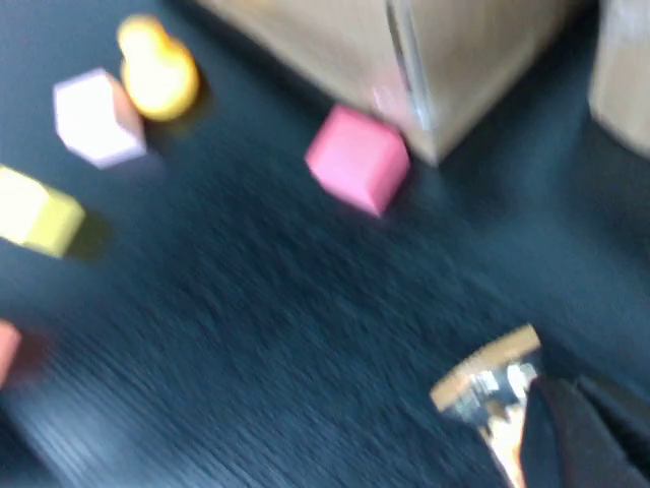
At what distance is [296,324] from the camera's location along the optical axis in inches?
13.55

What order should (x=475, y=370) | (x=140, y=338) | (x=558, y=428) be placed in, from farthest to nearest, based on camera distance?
(x=140, y=338), (x=475, y=370), (x=558, y=428)

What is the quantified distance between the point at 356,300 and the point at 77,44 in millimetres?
290

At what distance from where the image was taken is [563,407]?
0.101 metres

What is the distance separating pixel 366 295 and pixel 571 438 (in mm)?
248

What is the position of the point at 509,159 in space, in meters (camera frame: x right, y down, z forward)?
(0.102, -0.054, 0.340)

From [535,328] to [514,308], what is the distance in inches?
0.56

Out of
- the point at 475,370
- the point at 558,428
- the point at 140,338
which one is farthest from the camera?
the point at 140,338

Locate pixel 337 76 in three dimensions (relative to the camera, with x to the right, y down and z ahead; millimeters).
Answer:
(8, -97, 333)

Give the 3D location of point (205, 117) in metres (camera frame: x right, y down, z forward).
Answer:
(-0.077, -0.091, 0.404)

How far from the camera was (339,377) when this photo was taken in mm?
329

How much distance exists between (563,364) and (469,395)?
4.8 cm

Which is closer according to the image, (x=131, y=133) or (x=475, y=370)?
(x=475, y=370)

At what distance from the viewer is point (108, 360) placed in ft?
1.207

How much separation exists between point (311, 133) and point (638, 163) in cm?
18.2

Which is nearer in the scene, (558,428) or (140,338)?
(558,428)

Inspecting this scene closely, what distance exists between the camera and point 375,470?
31.0 cm

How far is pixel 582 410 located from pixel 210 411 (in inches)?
10.64

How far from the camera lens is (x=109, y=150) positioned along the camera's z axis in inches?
15.47

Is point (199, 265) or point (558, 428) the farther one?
point (199, 265)

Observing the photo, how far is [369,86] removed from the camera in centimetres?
30.3

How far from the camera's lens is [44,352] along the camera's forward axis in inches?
14.98

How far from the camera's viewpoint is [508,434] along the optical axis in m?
0.287
